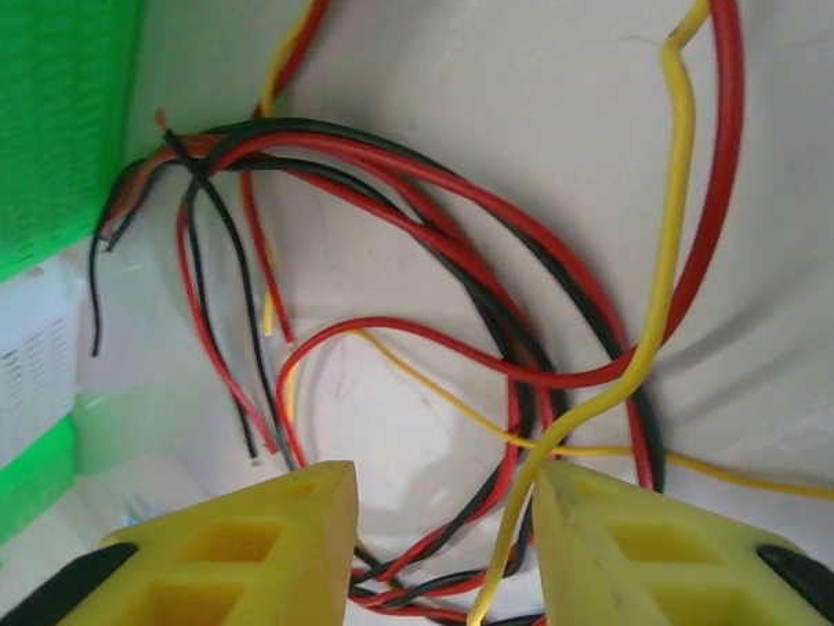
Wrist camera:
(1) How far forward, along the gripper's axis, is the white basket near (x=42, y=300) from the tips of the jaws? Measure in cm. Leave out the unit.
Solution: 18.3
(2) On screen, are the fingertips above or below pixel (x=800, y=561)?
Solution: above
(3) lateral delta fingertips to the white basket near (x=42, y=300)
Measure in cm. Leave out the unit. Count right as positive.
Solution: -21.4
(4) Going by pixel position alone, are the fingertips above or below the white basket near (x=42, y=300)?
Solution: below
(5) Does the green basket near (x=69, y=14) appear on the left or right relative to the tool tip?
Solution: left
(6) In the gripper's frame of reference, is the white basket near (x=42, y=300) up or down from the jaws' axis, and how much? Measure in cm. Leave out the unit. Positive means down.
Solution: 5.9
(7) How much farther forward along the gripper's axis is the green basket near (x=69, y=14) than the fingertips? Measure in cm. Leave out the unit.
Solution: 9.1
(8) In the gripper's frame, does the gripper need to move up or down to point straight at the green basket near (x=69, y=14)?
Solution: up
